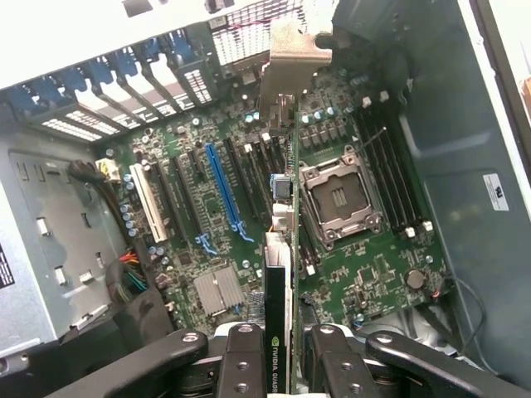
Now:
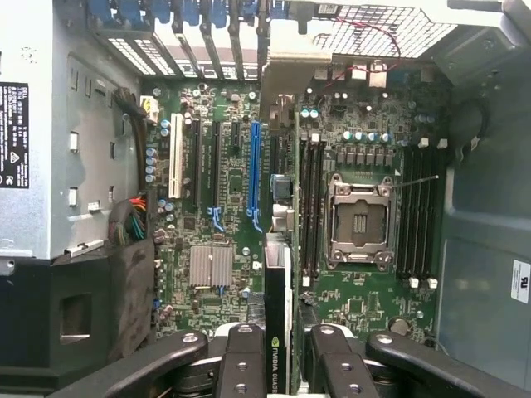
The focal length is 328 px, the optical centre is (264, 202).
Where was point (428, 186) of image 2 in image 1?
[388, 139]
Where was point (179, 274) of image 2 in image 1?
[194, 309]
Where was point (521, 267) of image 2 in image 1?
[490, 179]
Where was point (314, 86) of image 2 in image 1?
[246, 92]
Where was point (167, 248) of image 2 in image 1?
[173, 289]
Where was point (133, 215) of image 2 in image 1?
[128, 271]
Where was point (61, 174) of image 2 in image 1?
[41, 259]
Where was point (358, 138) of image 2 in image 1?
[306, 121]
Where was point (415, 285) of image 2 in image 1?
[412, 234]
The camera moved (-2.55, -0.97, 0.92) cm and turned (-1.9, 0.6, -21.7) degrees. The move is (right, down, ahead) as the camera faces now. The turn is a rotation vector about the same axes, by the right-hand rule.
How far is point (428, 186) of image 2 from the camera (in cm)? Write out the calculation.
In image 1: (388, 139)
Lens distortion: small
With the camera's turn undone = (388, 139) rotated by (1.9, -0.6, 21.7) degrees = (401, 178)
Disparity in x = 401 − 428 = -27 px
Pixels from centre = 401 − 264 = 137 px
Depth = (focal length × move right − pixels from centre × move ahead) ÷ disparity = (328 × (-2.55) − 137 × 0.92) ÷ (-27) = (-836.4 − 126.04) ÷ (-27) = -962.44 ÷ (-27) = 35.6 cm
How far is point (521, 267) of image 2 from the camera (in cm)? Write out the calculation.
In image 1: (490, 179)
Lens distortion: small
With the camera's turn undone = (490, 179) rotated by (1.9, -0.6, 21.7) degrees = (479, 252)
Disparity in x = 479 − 521 = -42 px
Pixels from centre = 479 − 264 = 215 px
Depth = (focal length × move right − pixels from centre × move ahead) ÷ disparity = (328 × (-2.55) − 215 × 0.92) ÷ (-42) = (-836.4 − 197.8) ÷ (-42) = -1034.2 ÷ (-42) = 24.6 cm
